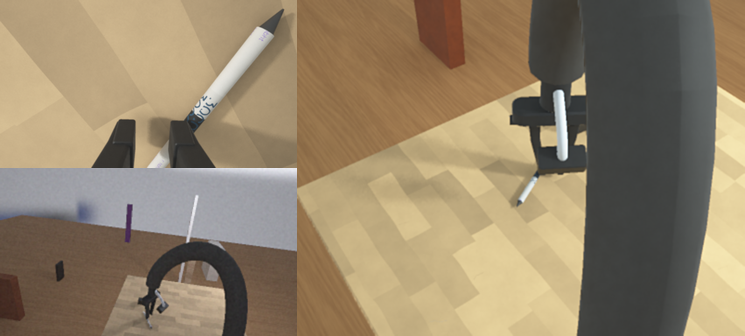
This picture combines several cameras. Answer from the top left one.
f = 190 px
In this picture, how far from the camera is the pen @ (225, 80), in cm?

The depth is 10.0 centimeters.

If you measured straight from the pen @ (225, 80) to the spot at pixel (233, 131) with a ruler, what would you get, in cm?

That's roughly 4.2 centimeters.

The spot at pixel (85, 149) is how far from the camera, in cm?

About 13.1 centimeters.

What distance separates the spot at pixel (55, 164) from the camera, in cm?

I'd estimate 13.6 centimeters.

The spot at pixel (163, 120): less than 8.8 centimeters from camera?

No

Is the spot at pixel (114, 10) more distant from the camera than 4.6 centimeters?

Yes

